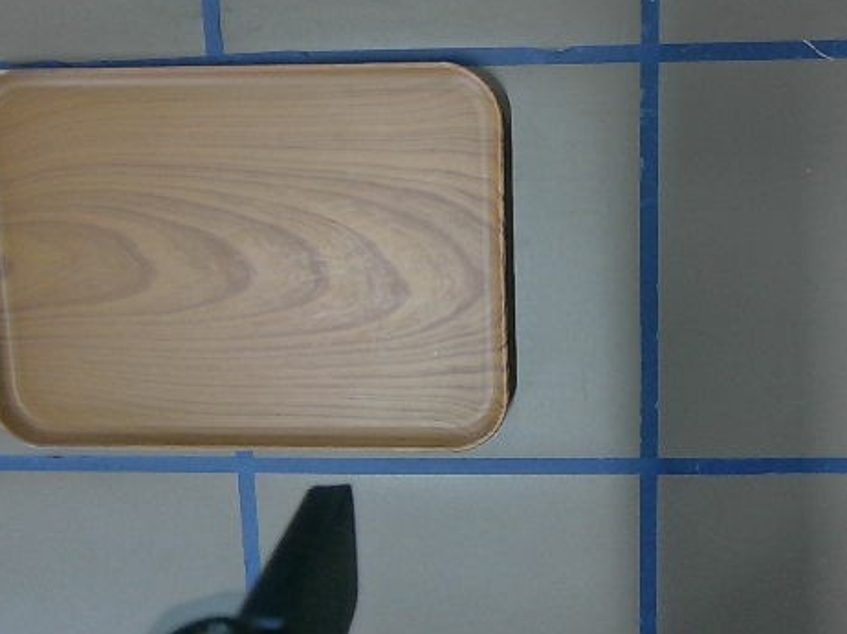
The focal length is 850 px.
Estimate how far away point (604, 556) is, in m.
0.511
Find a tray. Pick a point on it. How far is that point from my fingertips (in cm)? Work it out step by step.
Where the fingertips would meet: pixel (608, 504), depth ~ 16.0 cm
Tray: pixel (244, 251), depth ~ 49.1 cm
Forward = object depth - fingertip depth = 49.1 - 16.0 = 33.1 cm
Right of the fingertips ~ -18.4 cm
Down from the fingertips ~ -2.7 cm
Total distance = sqrt(forward**2 + right**2 + down**2) = sqrt(33.1**2 + (-18.4)**2 + (-2.7)**2) = 38.0 cm
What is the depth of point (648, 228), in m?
0.480
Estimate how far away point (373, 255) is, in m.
0.488
